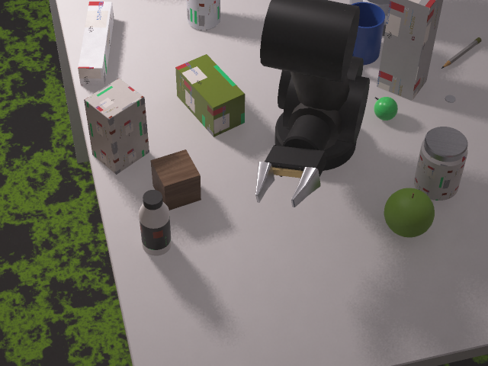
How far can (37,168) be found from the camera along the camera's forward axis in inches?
102.96

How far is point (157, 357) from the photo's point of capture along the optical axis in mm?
1436

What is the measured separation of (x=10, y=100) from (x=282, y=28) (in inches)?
63.26

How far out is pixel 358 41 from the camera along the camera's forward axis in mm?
1825

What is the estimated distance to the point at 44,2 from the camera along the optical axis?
121.41 inches

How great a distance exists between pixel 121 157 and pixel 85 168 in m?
0.988

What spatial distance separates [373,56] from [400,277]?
506 mm

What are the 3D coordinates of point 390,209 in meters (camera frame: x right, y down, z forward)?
(0.234, 0.042, 1.555)

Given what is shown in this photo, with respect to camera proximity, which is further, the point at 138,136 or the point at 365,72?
the point at 365,72

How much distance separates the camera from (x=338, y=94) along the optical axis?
1.500 m

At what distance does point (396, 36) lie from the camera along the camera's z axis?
1.721 m

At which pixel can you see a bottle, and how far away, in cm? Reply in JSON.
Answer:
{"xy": [155, 223], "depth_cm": 149.9}

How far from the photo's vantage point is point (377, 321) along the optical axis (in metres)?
1.482

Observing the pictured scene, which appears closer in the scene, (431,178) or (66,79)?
(431,178)

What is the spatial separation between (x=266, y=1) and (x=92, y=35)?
375mm

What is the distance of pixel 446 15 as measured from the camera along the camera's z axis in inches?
77.52

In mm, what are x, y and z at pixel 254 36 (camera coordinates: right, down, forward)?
(20, -289, 1920)
